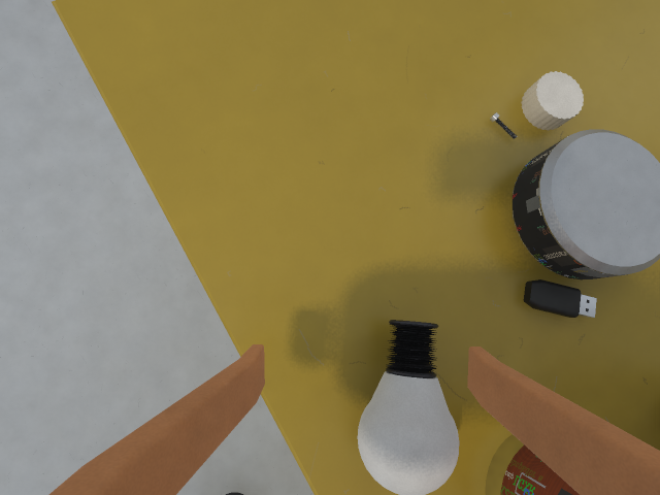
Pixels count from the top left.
Roughly how much farther back than the can at (x=590, y=206) is the bolt at (x=502, y=125)? Measure in millimeters.
Answer: Approx. 37mm.
How far into the scene is the cap at (x=552, y=101), counting from the camera? Measure in millimeters.
Answer: Approx. 254mm.
How do the bulb at (x=409, y=419) and the USB stick at (x=558, y=299) compare, which is closer to the camera?
Answer: The bulb.
